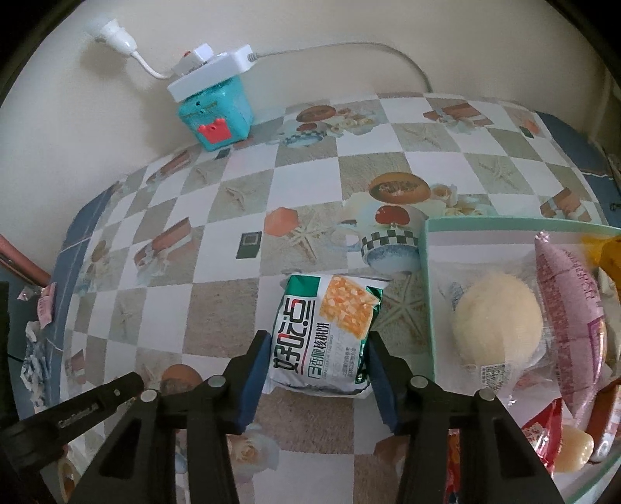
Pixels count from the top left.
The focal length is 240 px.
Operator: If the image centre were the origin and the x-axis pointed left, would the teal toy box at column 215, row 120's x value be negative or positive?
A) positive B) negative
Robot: A)
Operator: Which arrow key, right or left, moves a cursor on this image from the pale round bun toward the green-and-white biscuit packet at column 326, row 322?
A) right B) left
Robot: B)
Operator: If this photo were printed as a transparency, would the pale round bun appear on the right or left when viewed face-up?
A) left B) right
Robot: B)
